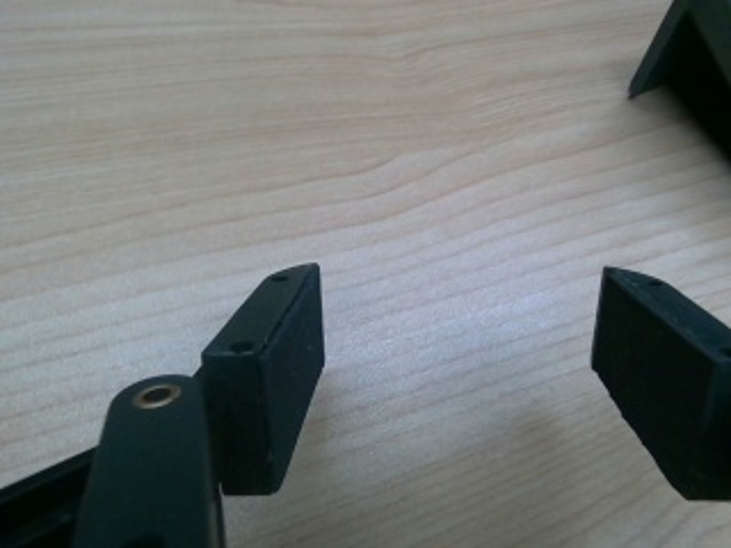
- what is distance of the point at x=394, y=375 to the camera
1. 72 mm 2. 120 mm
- 2. 120 mm
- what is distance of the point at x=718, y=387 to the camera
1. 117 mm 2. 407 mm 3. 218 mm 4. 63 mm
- 4. 63 mm
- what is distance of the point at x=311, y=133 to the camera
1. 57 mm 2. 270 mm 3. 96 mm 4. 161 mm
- 4. 161 mm
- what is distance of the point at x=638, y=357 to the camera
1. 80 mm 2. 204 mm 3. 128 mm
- 1. 80 mm
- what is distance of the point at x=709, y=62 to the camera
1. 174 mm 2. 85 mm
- 1. 174 mm
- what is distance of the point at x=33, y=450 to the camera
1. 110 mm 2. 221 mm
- 1. 110 mm
